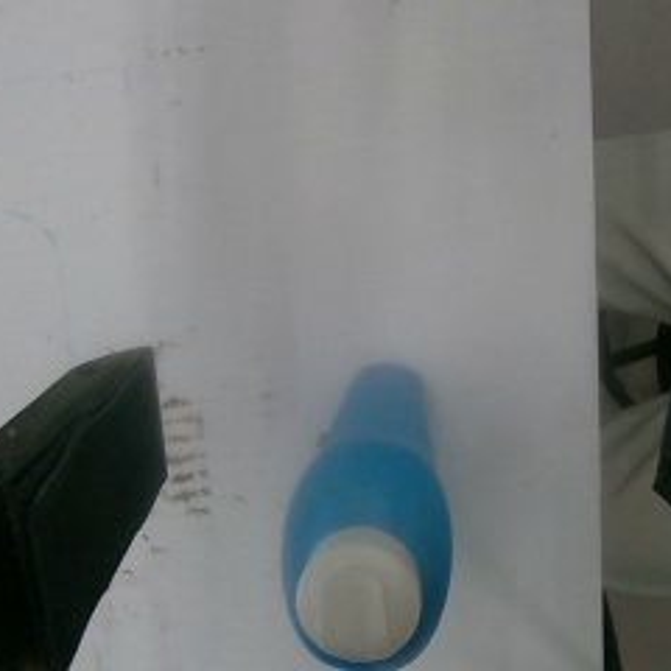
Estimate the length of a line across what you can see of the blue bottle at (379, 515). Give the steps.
True size ~ 4.8 cm
Edge pixels: (289, 515), (448, 515)
Apparent size = 448 - 289 = 159 px
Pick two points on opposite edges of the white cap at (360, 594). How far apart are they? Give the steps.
True size ~ 3.1 cm
Edge pixels: (297, 594), (420, 594)
Apparent size = 420 - 297 = 123 px
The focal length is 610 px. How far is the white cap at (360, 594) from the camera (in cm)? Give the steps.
Depth = focal length * true size / apparent size = 610 * 3.1 / 123 = 15.4 cm
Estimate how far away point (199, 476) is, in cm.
35.6
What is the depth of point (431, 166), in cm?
32.3
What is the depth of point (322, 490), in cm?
17.9
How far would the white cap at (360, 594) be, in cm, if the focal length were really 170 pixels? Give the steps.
Depth = focal length * true size / apparent size = 170 * 3.1 / 123 = 4.3 cm
